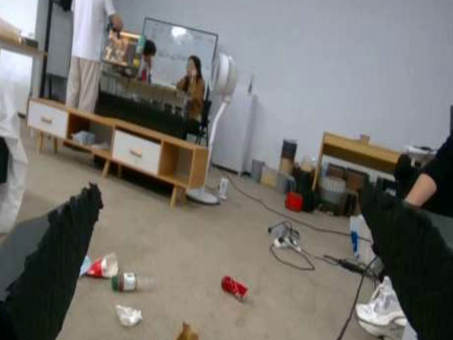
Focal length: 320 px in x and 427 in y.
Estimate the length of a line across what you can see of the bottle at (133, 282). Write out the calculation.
Physical span ≈ 18.5 cm
Edges: (111, 282), (153, 282)
Span in pixels = 153 - 111 = 42 px
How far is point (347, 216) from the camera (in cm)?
431.1
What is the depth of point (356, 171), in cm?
457.6
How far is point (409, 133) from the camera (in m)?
4.874
